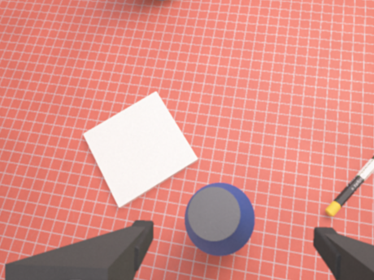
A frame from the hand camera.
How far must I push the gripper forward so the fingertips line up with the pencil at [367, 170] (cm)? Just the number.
17.2

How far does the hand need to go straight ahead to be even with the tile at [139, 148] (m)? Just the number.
0.201

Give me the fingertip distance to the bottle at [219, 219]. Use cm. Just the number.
2.3

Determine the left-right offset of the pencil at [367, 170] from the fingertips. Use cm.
14.6 right

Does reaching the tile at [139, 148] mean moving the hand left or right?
left

